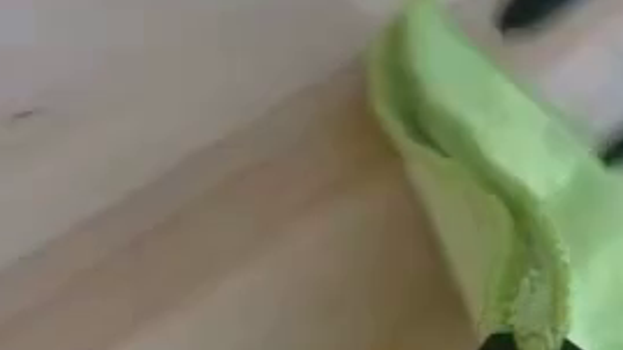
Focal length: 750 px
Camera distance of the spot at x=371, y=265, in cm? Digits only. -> 18.6
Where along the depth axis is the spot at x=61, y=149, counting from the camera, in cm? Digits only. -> 17.8
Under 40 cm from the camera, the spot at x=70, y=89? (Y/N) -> Y
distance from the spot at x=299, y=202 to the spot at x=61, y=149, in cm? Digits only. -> 5.3
